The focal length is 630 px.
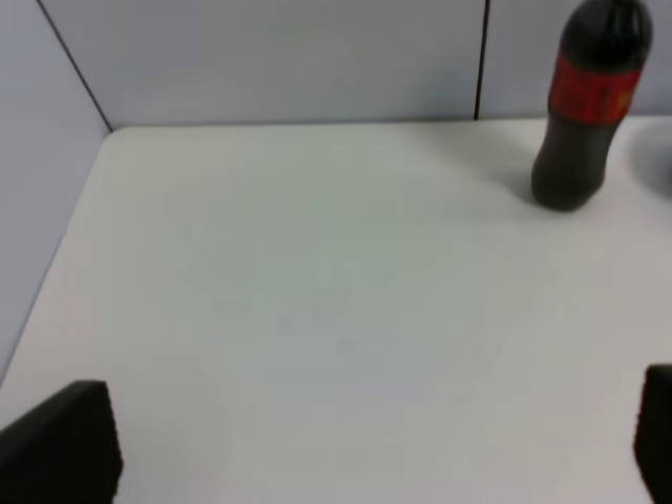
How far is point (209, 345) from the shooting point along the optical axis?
1.539ft

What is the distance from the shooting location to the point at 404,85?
61.6cm

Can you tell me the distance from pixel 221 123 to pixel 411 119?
0.193 meters

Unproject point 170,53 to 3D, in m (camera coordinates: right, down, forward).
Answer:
(-0.159, -0.186, 0.595)

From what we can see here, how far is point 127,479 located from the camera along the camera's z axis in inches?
16.05

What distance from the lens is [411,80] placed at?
23.99 inches

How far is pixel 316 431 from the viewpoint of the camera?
422 millimetres

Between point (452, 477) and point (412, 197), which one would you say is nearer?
point (452, 477)

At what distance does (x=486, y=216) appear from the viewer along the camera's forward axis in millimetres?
536

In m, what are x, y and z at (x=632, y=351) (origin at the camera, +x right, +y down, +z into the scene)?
(0.202, 0.068, 0.447)

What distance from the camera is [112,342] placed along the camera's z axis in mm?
474

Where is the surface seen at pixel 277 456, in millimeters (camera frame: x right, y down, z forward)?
(-41, 131, 413)

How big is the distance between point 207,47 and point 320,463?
15.34 inches

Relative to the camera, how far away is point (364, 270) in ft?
1.663

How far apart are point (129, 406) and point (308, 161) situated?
26.9cm

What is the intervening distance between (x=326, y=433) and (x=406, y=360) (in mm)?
77

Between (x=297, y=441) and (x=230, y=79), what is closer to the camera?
(x=297, y=441)

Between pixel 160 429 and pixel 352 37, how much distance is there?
0.367m

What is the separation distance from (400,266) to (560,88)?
174mm

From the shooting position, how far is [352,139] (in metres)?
0.612
